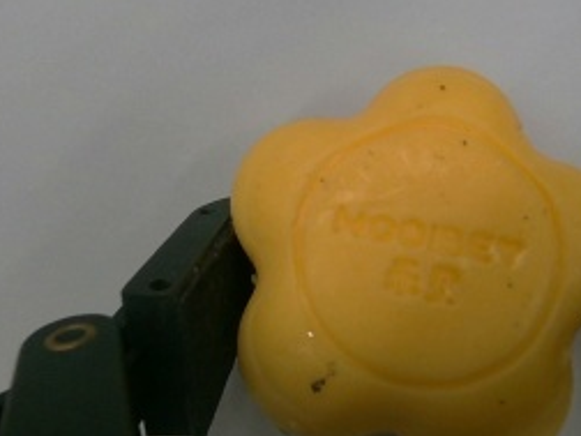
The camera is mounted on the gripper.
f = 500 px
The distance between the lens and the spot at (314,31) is 11.8 centimeters.
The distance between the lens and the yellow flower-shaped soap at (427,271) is 6.1 centimeters.
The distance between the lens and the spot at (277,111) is 11.5 centimeters.
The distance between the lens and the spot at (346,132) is 6.8 centimeters.
